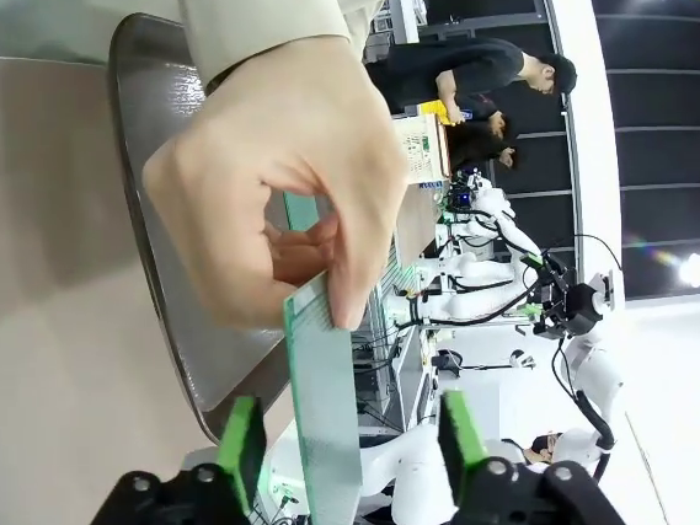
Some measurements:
Q: camera distance: the point at (399, 336) less than the point at (295, 103)? (yes/no)
A: No
Q: depth from camera for the point at (74, 37)
No need to be exact. Tell me briefly.
A: 0.4 m, roughly.
Q: The point at (539, 32) — depth? No need to be exact. Tell me briefly.
A: Roughly 4.6 m from the viewpoint.
Q: Is it the point at (423, 124) or the point at (695, 518) that's closer to the camera? Answer in a sentence.
A: Pretty sure it's the point at (423, 124).
Q: how far away is the point at (663, 274) from the camera in this shot
No need to be exact. Tell me briefly.
A: About 4.8 m.
